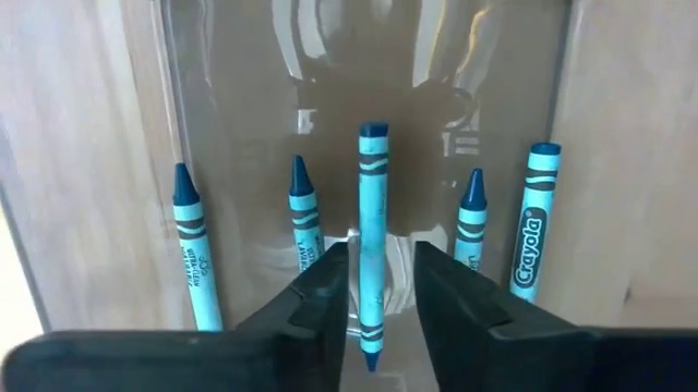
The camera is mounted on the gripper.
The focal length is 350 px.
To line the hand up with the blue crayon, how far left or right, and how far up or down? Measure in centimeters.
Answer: Left 0.4 centimeters; up 0.8 centimeters
